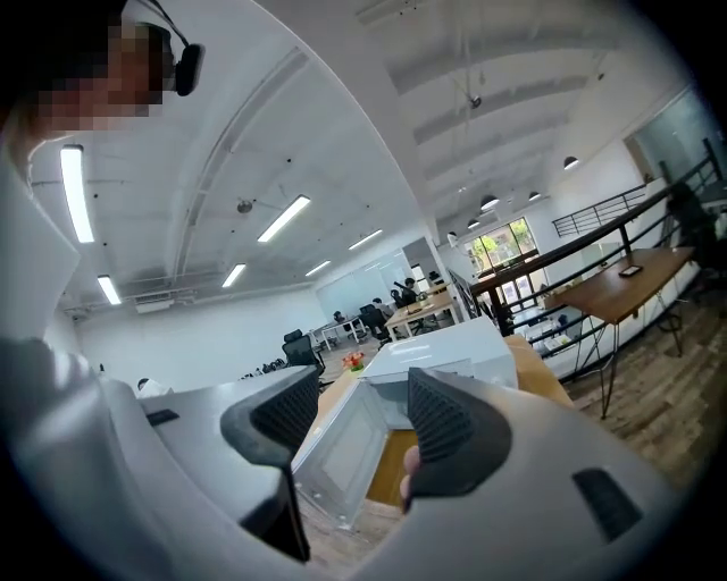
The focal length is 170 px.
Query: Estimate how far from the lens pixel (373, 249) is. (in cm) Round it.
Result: Its depth is about 554 cm.
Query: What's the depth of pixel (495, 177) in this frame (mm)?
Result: Approximately 3839 mm.
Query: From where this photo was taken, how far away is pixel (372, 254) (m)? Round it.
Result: Close to 5.57 m.
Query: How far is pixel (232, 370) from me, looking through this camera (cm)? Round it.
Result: Maybe 356 cm.
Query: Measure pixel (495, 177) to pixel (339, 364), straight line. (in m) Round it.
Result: They're about 6.74 m apart.
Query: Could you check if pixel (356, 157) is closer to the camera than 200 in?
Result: Yes.
